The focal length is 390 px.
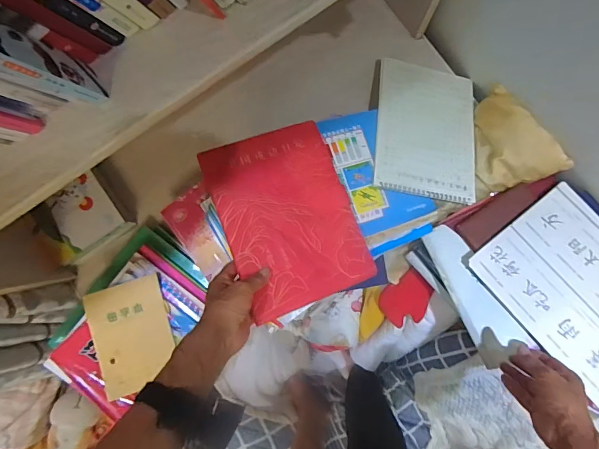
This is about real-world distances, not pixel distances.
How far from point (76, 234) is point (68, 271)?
0.070 m

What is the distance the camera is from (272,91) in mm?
768

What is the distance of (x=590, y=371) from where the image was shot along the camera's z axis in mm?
604

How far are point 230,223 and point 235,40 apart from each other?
27.2 centimetres

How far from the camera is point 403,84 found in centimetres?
70.4

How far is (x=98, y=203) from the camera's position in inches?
29.85

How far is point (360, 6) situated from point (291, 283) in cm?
55.8

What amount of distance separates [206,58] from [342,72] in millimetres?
394

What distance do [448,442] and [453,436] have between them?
24 millimetres

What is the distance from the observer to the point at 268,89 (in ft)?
2.513

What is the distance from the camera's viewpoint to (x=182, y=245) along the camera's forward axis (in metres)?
0.762

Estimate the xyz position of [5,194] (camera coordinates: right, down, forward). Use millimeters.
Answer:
(-305, -34, 437)

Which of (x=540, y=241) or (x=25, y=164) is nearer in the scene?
(x=25, y=164)

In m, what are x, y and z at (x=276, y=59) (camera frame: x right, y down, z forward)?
(-0.042, -0.317, 0.734)

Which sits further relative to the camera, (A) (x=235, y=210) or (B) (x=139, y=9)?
(A) (x=235, y=210)

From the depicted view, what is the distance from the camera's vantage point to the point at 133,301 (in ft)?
2.372

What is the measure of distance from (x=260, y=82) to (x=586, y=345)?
733 mm

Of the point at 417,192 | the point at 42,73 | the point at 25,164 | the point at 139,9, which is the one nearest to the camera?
the point at 42,73

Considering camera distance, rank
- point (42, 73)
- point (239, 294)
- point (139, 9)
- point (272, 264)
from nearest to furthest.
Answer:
point (42, 73)
point (139, 9)
point (239, 294)
point (272, 264)

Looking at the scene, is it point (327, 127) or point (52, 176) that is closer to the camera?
point (52, 176)

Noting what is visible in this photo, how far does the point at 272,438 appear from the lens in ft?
3.962

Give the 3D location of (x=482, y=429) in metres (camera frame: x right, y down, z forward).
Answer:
(0.404, 0.447, 0.862)

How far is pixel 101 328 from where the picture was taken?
0.715 meters
